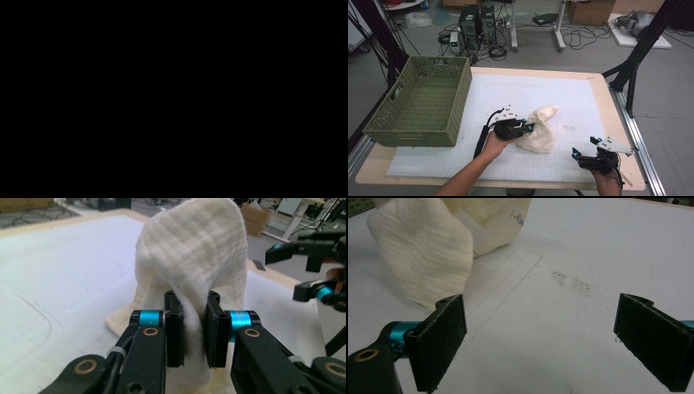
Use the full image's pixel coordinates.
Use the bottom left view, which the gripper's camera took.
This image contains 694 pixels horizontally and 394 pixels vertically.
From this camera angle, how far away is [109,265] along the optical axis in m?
0.292

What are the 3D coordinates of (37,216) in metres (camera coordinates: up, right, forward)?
(0.808, -1.380, 1.782)

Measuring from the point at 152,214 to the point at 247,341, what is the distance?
9.057 ft

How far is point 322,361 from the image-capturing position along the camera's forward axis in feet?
0.189

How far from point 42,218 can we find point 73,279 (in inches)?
81.77

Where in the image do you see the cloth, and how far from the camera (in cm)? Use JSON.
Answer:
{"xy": [196, 251], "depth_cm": 9.8}

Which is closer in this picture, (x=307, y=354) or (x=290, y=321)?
(x=307, y=354)

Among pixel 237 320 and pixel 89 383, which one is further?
pixel 237 320

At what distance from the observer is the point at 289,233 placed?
113.86 inches

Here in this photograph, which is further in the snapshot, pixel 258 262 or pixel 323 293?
pixel 258 262

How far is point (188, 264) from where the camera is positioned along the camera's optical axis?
0.096 m

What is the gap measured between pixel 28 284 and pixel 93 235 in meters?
0.176

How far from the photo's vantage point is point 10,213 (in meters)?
1.700

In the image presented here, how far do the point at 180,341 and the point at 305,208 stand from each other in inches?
139.60

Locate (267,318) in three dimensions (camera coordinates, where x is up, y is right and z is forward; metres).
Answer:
(-0.035, 0.145, 0.272)

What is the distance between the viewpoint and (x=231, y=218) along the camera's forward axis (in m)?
0.109

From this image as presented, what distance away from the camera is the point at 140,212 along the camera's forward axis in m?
2.517

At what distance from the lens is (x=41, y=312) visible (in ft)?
0.648
